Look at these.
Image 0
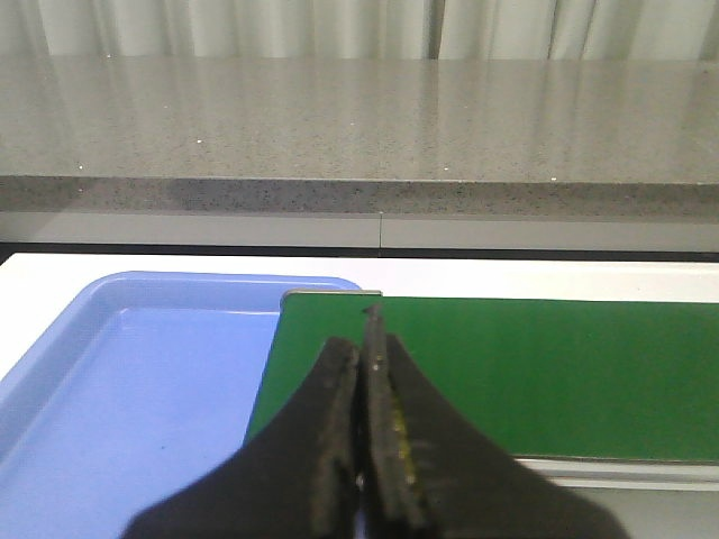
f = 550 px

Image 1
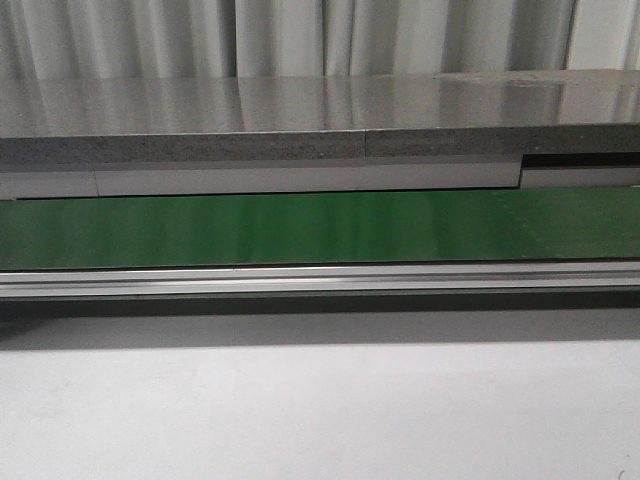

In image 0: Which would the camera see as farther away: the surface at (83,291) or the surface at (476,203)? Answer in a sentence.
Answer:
Checking the surface at (83,291) against the surface at (476,203), the farther from the camera turns out to be the surface at (476,203).
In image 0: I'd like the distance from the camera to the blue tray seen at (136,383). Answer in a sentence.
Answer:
Measured from the camera, the blue tray seen at (136,383) is 440 mm away.
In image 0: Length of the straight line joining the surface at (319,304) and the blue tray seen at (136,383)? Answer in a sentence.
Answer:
Between the surface at (319,304) and the blue tray seen at (136,383), the distance is 160 mm.
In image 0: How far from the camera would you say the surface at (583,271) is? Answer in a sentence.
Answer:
The surface at (583,271) is at a depth of 579 mm.
